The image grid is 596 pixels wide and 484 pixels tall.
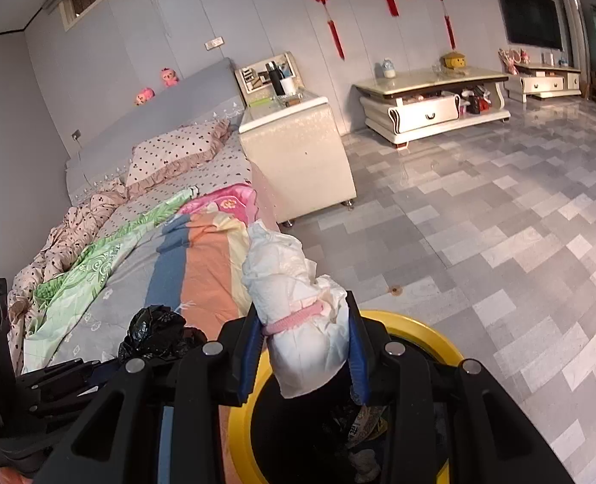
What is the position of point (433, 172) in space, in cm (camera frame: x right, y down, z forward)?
(83.2, -42.4, 142.0)

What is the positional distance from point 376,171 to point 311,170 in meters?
0.585

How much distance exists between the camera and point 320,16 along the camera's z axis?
160.7 cm

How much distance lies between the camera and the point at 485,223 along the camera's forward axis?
988 millimetres

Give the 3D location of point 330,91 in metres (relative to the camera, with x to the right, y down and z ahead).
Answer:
(0.286, -1.336, 2.059)

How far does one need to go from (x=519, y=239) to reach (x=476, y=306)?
0.425 meters

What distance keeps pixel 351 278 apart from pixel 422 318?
0.345 metres

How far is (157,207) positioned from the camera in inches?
47.03

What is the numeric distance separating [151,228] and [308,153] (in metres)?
0.788

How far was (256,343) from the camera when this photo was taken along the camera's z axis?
0.304 feet

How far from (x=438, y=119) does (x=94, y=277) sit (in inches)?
89.33

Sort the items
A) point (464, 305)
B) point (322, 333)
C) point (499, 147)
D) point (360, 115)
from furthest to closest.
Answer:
1. point (360, 115)
2. point (499, 147)
3. point (464, 305)
4. point (322, 333)

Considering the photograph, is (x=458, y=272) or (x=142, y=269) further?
(x=458, y=272)

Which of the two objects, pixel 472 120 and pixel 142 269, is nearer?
pixel 142 269

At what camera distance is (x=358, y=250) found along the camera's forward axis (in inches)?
45.84

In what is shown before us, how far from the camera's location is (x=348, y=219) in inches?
53.27

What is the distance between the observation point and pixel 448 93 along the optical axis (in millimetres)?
1567

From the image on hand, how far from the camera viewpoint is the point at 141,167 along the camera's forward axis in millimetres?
1556

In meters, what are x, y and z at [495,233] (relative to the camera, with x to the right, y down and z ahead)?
(0.875, -0.028, 0.928)

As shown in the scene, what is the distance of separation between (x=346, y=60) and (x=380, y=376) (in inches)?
97.28

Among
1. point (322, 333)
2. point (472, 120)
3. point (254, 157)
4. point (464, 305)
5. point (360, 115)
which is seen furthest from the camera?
point (360, 115)

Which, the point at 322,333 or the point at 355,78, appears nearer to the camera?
the point at 322,333

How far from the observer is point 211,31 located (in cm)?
159.4
